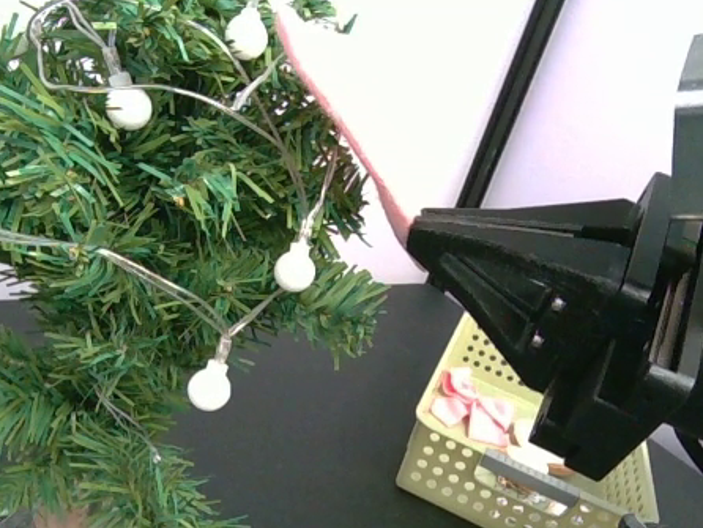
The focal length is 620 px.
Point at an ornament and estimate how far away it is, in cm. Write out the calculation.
Pixel: (246, 32)
Endpoints: (237, 16), (257, 55)
Span in the image = sqrt((257 - 237)^2 + (55 - 16)^2) = 44 px
Physical span: about 1.5 cm
Depth = focal length * physical span / span in the image = 620 * 1.5 / 44 = 21.1 cm
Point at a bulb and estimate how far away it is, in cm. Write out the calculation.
Pixel: (207, 386)
Endpoints: (209, 361), (209, 410)
Span in the image = 410 - 361 = 49 px
Physical span: about 1.8 cm
Depth = focal length * physical span / span in the image = 620 * 1.8 / 49 = 22.8 cm
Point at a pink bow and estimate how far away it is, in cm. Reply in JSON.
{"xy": [490, 415], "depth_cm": 69.7}
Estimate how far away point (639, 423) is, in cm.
18.8
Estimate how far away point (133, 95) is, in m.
0.21
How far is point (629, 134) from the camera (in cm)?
83.1
